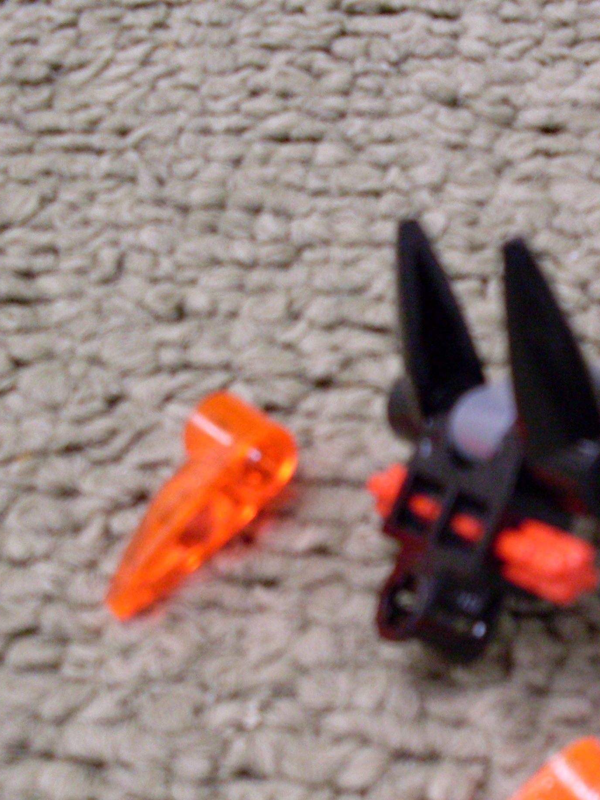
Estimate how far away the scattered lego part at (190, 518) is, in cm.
14.8
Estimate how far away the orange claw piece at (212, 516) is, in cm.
14.8
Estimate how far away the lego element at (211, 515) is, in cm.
14.8
